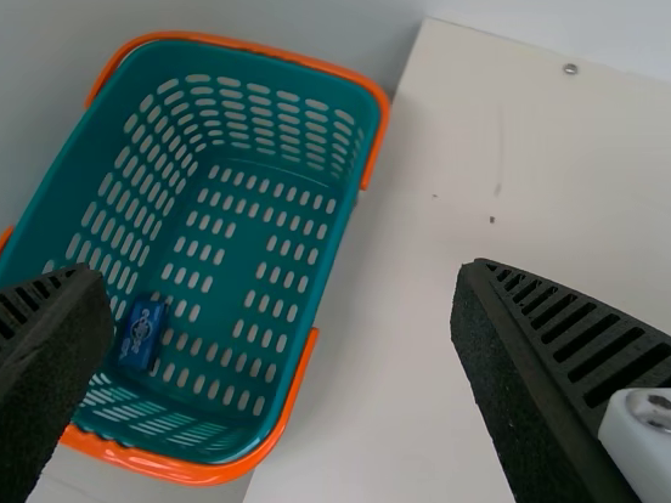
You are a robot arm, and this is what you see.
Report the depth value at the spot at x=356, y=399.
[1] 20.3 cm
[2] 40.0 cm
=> [2] 40.0 cm
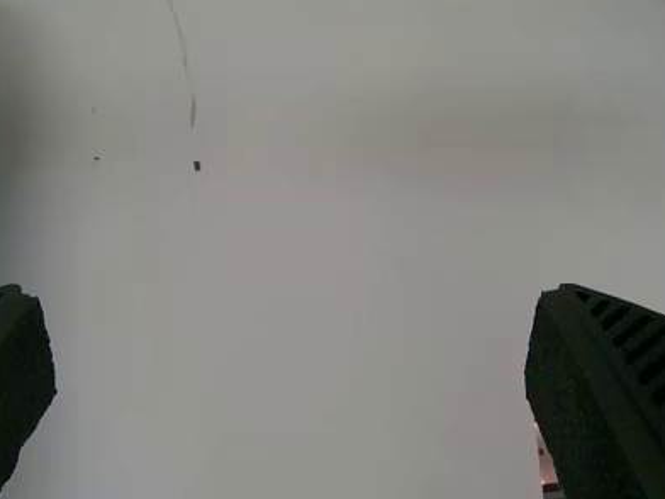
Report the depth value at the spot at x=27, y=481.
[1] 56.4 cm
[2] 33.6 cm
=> [2] 33.6 cm
